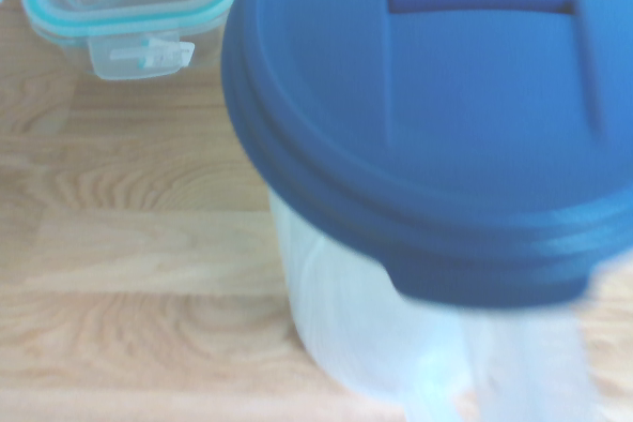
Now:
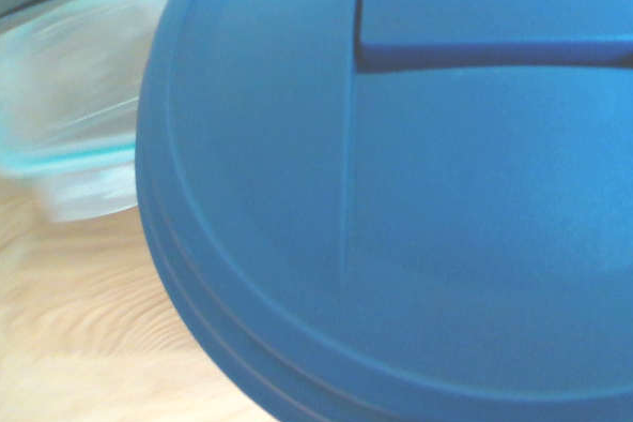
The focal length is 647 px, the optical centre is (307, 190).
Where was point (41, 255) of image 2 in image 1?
[80, 122]
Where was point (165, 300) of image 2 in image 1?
[199, 167]
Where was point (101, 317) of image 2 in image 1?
[137, 179]
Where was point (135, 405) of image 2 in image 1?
[170, 254]
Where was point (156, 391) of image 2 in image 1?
[190, 243]
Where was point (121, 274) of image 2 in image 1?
[156, 143]
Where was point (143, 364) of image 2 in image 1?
[178, 221]
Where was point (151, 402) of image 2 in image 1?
[185, 252]
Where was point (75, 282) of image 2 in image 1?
[113, 147]
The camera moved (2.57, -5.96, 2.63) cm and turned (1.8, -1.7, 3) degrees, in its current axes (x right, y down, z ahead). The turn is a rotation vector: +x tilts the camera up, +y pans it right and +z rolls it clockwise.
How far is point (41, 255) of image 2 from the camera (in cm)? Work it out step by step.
Same point in image 1: (80, 122)
Lens distortion: small
Without the rotation = (80, 122) rotated by (-1.8, 1.7, -3) degrees = (99, 154)
Parallax in y = 154 - 255 = -101 px
Pixels from centre = 154 - 190 = -36 px
Depth = (focal length × move down - pixels from centre × move ahead) / parallax = (647 × (-5.96) - (-36) × 2.63) / (-101) = (-3856.12 - (-94.68)) / (-101) = -3761.44 / (-101) = 37.2 cm
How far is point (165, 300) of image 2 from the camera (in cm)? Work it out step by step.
Same point in image 1: (199, 167)
Lens distortion: small
Without the rotation = (199, 167) rotated by (-1.8, 1.7, -3) degrees = (218, 193)
Parallax in y = 193 - 300 = -107 px
Pixels from centre = 193 - 190 = 3 px
Depth = (focal length × move down - pixels from centre × move ahead) / parallax = (647 × (-5.96) - 3 × 2.63) / (-107) = (-3856.12 - 7.89) / (-107) = -3864.01 / (-107) = 36.1 cm
